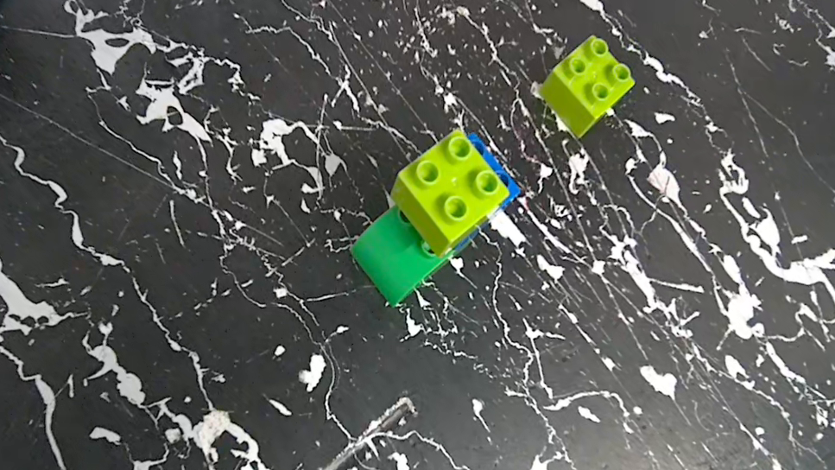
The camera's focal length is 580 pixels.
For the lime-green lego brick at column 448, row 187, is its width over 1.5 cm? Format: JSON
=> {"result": true}
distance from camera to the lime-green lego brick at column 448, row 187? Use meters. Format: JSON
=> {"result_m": 0.216}
